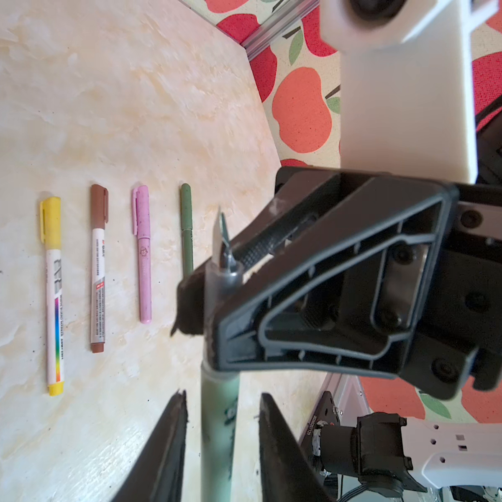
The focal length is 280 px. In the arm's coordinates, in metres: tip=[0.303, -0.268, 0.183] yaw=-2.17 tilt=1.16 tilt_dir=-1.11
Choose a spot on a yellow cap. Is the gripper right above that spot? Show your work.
Yellow cap: pixel (50, 204)
Going straight down, the gripper lands at: (33, 402)
Error right in the image ≈ -0.026 m, after correcting for the viewing angle (in raw pixels, the point is right of the landing spot)
Error up in the image ≈ 0.134 m
Image right, in the arm's axes = (cos(yaw), sin(yaw)) = (cos(-2.17), sin(-2.17)) = (-0.564, -0.826)
Image up, in the arm's axes = (-sin(yaw), cos(yaw)) = (0.826, -0.564)
Move = error right * image right + error up * image up = -0.026 * (-0.564, -0.826) + 0.134 * (0.826, -0.564) = (0.125, -0.054) m
Target = tip + move = (0.303, -0.268) + (0.125, -0.054) = (0.428, -0.322) m
Distance to move = sqrt(0.125^2 + (-0.054)^2) = 0.136 m
Lined up (within 0.02 m)? 0.136 >= 0.02, so no
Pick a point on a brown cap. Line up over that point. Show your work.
Brown cap: pixel (98, 190)
Going straight down, the gripper lands at: (33, 402)
Error right in the image ≈ 0.008 m
Error up in the image ≈ 0.165 m
Image right, in the arm's axes = (cos(yaw), sin(yaw)) = (cos(-2.17), sin(-2.17)) = (-0.564, -0.826)
Image up, in the arm's axes = (-sin(yaw), cos(yaw)) = (0.826, -0.564)
Move = error right * image right + error up * image up = 0.008 * (-0.564, -0.826) + 0.165 * (0.826, -0.564) = (0.132, -0.100) m
Target = tip + move = (0.303, -0.268) + (0.132, -0.100) = (0.435, -0.368) m
Distance to move = sqrt(0.132^2 + (-0.100)^2) = 0.166 m
Lined up already (within 0.02 m)? 0.166 >= 0.02, so no
